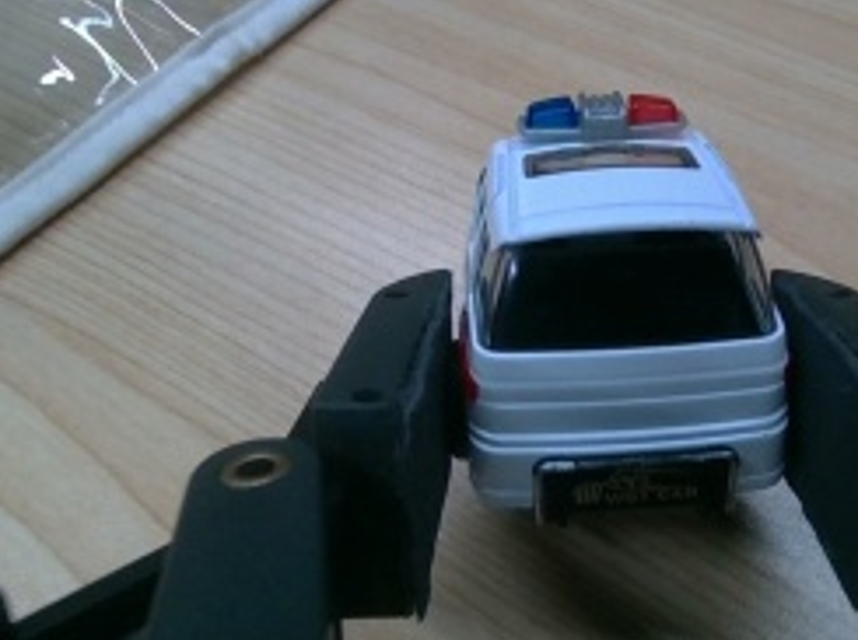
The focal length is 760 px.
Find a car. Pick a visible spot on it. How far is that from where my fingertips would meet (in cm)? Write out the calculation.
Where the fingertips would meet: at (605, 320), depth ≈ 11.2 cm
Car: at (621, 326), depth ≈ 8.0 cm
Ahead = object depth − fingertip depth = 8.0 − 11.2 = -3.2 cm
Right of the fingertips ≈ -0.1 cm
Down from the fingertips ≈ -0.1 cm
Total distance = √(ahead² + right² + down²) = √((-3.2)² + (-0.1)² + (-0.1)²) = 3.2 cm
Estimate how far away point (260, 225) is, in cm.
15.1
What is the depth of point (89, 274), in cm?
14.4
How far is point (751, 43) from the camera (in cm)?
18.2
